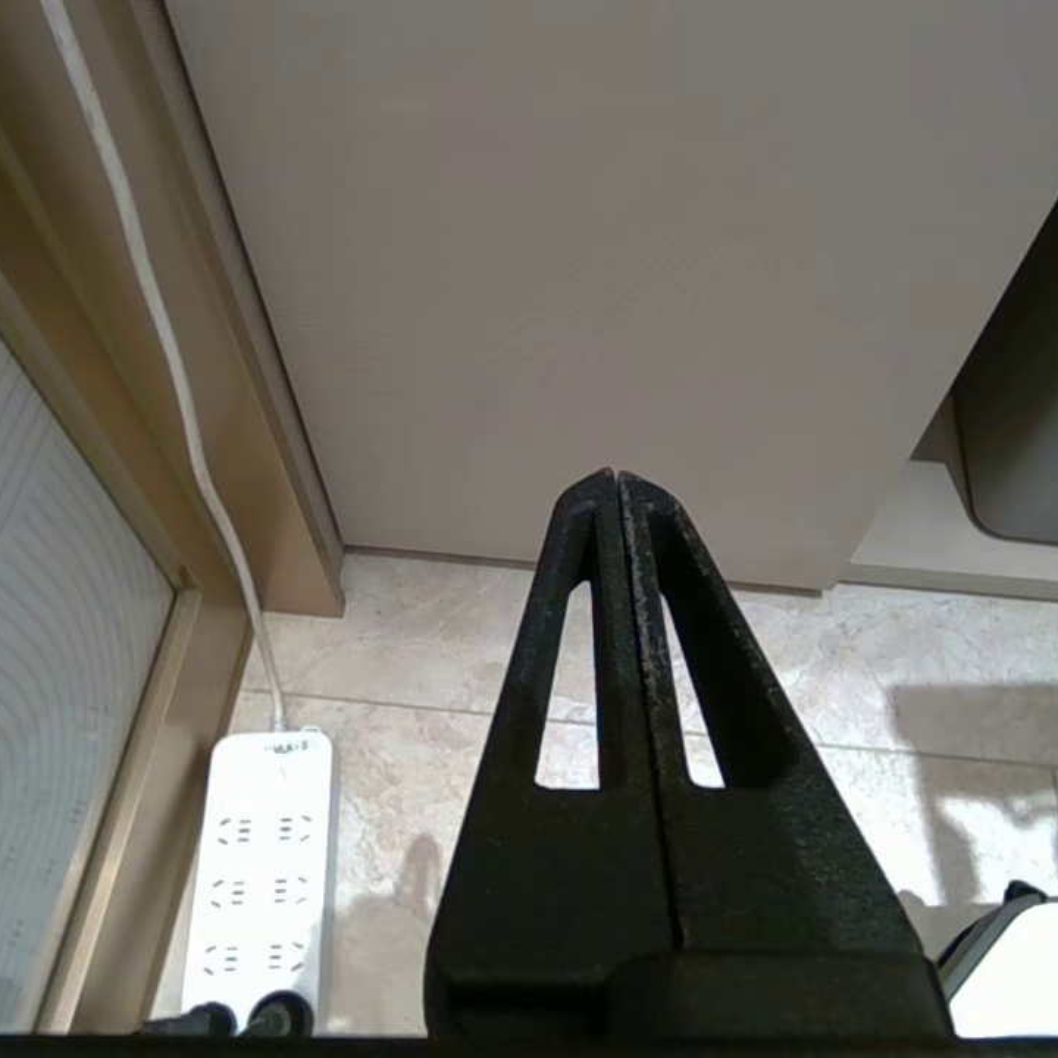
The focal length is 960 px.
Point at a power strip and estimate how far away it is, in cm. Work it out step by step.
Pixel: (269, 825)
Endpoints: (195, 872), (331, 882)
Apparent span = sqrt((331 - 195)^2 + (882 - 872)^2) = 136 px
True span ≈ 9.6 cm
Distance from the camera = focal length * true span / apparent span = 960 * 9.6 / 136 = 67.8 cm
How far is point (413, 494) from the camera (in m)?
0.73
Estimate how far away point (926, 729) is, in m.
0.75
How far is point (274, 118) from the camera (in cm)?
45.0
